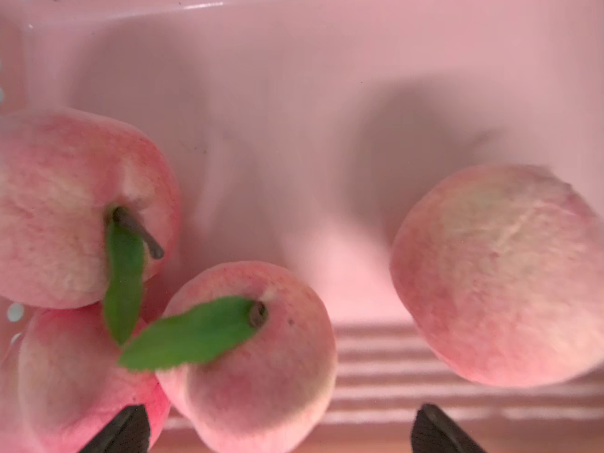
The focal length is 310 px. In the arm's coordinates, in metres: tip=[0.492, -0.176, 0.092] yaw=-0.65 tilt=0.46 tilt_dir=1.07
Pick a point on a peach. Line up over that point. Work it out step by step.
Peach: at (526, 292)
Where the gripper would land: (279, 398)
Offset right in the picture ≈ 0.079 m
Offset up in the picture ≈ 0.035 m
Picture right, in the arm's axes = (cos(yaw), sin(yaw)) = (cos(-0.65), sin(-0.65)) = (0.796, -0.605)
Picture up, in the arm's axes = (-sin(yaw), cos(yaw)) = (0.605, 0.796)
Move = offset right · picture right + offset up · picture up = 0.079 · (0.796, -0.605) + 0.035 · (0.605, 0.796) = (0.084, -0.020) m
New position = tip + move = (0.492, -0.176) + (0.084, -0.020) = (0.576, -0.196) m
Length of the move = √(0.084² + (-0.020)²) = 0.086 m
Lined up before the move (within 0.02 m)? 0.086 ≥ 0.02, so no
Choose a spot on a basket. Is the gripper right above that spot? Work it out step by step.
Basket: at (317, 85)
Where the gripper would land: (279, 398)
Offset right in the picture ≈ 0.016 m
Offset up in the picture ≈ 0.129 m
Picture right, in the arm's axes = (cos(yaw), sin(yaw)) = (cos(-0.65), sin(-0.65)) = (0.796, -0.605)
Picture up, in the arm's axes = (-sin(yaw), cos(yaw)) = (0.605, 0.796)
Move = offset right · picture right + offset up · picture up = 0.016 · (0.796, -0.605) + 0.129 · (0.605, 0.796) = (0.091, 0.093) m
New position = tip + move = (0.492, -0.176) + (0.091, 0.093) = (0.583, -0.083) m
Length of the move = √(0.091² + 0.093²) = 0.130 m
Lined up (within 0.02 m)? 0.130 ≥ 0.02, so no
